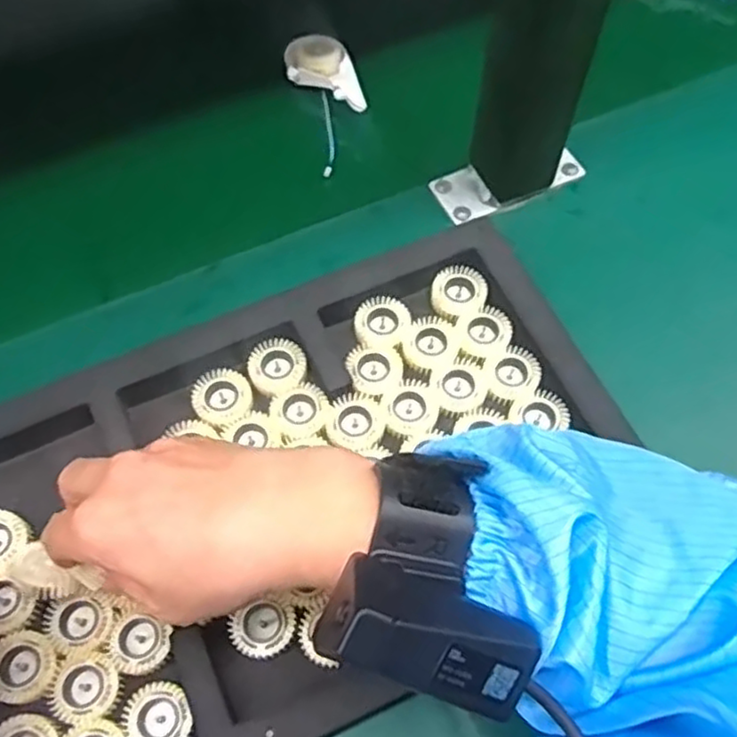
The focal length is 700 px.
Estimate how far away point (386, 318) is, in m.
0.391
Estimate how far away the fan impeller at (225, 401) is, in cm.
37.8
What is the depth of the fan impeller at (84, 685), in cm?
32.3
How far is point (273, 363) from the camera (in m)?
0.377
